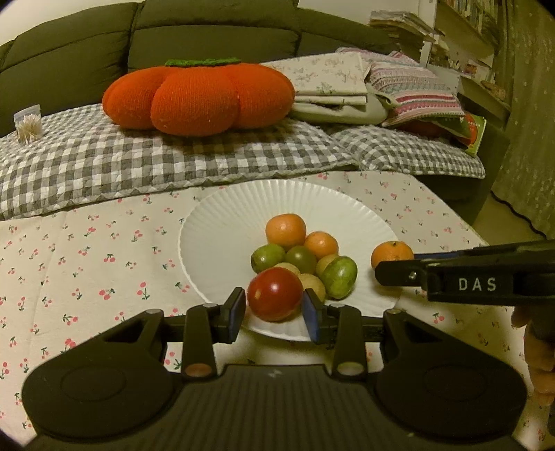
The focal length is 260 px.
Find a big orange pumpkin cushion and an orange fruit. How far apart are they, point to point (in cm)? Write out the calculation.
Big orange pumpkin cushion: pixel (201, 101), depth ≈ 30.9 cm
Orange fruit: pixel (321, 243), depth ≈ 24.1 cm
Gap in the image plane ≈ 23.7 cm
Depth gap = 30.9 - 24.1 = 6.8 cm
Total distance = √(gap in the image plane² + depth gap²) = √(23.7² + 6.8²) = 24.7 cm
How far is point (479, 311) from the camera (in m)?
0.222
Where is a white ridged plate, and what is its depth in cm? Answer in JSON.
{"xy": [220, 235], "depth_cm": 24.7}
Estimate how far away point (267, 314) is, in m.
0.148
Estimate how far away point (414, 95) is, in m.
0.538
